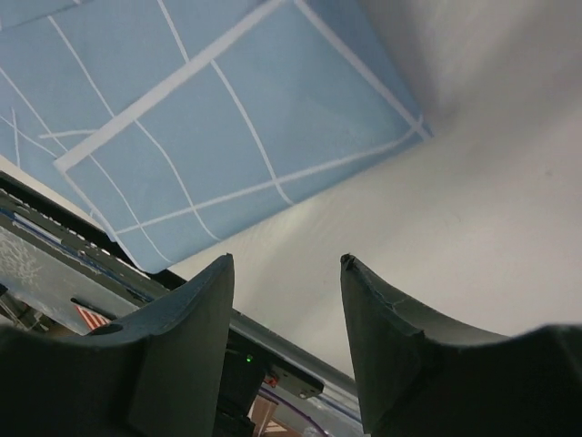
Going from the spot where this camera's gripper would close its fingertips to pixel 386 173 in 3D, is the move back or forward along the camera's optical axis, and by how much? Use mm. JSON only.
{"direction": "forward", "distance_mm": 36}

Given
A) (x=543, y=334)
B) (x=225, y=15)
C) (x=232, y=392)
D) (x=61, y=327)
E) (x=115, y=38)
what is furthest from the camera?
(x=61, y=327)

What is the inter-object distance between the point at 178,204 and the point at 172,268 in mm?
119

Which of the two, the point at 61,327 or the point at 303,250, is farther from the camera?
the point at 61,327

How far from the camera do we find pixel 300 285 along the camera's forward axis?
29.5cm

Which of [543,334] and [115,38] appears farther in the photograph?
[115,38]

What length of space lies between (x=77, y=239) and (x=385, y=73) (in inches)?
16.34

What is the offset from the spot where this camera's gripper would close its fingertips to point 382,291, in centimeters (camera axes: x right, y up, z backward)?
(2.8, -0.4, 4.8)

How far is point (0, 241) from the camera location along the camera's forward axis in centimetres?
55.8

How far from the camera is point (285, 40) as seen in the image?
15.7 centimetres

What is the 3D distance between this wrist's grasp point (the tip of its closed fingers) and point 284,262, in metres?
0.132

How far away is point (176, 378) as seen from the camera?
0.073 metres

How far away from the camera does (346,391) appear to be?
1.400ft

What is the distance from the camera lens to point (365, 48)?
0.479 feet

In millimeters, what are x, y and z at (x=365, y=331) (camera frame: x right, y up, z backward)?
(21, -32, -101)

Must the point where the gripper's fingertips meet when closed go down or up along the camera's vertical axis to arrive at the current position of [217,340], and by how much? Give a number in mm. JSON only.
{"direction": "down", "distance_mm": 22}

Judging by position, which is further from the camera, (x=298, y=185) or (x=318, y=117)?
(x=298, y=185)

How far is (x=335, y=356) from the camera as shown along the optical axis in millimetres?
366

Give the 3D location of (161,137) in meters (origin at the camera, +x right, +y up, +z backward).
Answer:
(-0.086, 0.055, -0.235)

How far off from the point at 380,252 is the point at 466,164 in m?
0.084

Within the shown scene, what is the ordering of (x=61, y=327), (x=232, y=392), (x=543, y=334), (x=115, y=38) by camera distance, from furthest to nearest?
(x=61, y=327) → (x=232, y=392) → (x=115, y=38) → (x=543, y=334)

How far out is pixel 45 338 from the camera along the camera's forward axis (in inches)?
1.55

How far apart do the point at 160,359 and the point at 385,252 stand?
0.184 metres

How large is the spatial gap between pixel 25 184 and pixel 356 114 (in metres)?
0.386

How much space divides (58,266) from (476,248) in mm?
557

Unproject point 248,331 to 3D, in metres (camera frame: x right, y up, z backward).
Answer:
(-0.050, -0.134, -0.423)

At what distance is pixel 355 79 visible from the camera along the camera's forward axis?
0.157 m
